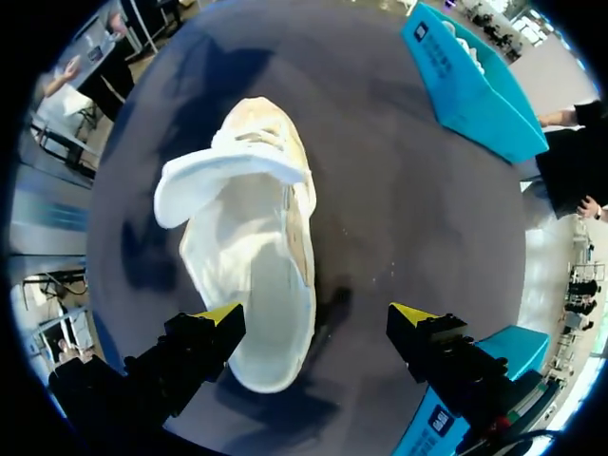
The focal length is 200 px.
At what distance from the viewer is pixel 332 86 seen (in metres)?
0.252

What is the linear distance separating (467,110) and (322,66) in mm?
256

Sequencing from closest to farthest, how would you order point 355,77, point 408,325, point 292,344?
point 408,325 → point 292,344 → point 355,77

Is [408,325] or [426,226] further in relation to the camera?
[426,226]

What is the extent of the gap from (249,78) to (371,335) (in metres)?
0.425

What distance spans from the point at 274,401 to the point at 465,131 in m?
0.561

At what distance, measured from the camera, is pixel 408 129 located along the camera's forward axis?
0.263 metres

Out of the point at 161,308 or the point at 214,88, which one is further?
the point at 214,88

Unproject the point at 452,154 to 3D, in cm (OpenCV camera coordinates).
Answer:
(23.8, -14.0, 27.3)

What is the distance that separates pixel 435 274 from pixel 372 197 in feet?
0.481

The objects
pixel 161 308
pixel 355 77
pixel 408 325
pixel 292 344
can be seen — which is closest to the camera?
pixel 408 325

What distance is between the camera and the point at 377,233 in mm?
243

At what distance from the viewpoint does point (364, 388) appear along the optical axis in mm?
225

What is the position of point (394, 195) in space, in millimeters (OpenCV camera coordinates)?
(103, -51, 250)

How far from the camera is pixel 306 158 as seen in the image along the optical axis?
0.237 m

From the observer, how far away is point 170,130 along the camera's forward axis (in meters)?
0.214

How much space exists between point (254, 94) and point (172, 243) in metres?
0.240

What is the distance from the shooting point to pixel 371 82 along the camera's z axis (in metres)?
0.263

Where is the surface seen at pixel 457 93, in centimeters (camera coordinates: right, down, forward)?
(23.3, -23.4, 20.8)

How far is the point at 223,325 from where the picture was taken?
0.261ft

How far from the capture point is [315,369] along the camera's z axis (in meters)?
0.220

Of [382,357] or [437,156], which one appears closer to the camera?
[382,357]

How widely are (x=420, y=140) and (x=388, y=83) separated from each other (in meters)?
0.127
